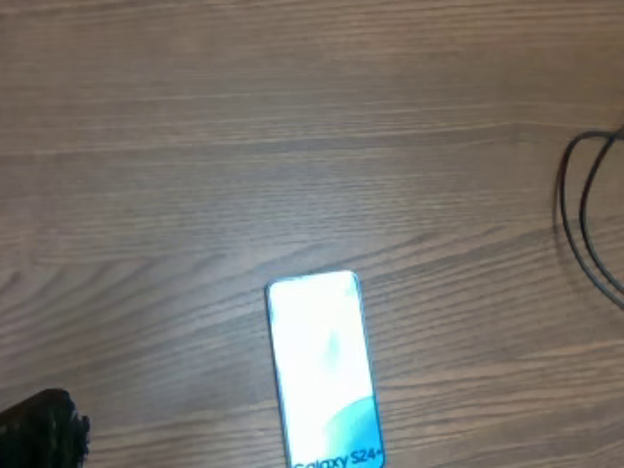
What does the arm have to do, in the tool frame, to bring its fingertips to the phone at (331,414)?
Left by 2.7 centimeters, down by 27.0 centimeters, forward by 27.4 centimeters

